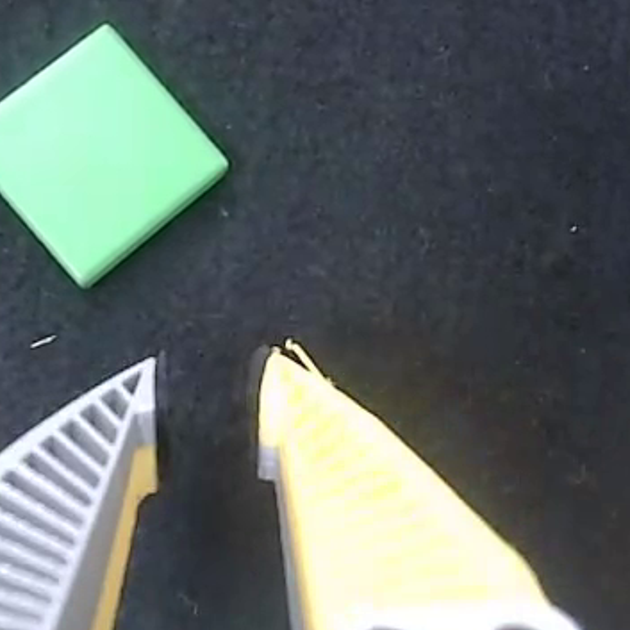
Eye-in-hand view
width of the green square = 0.033 m
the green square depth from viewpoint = 0.140 m
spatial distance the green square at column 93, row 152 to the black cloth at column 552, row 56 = 0.091 m
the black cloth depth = 0.159 m
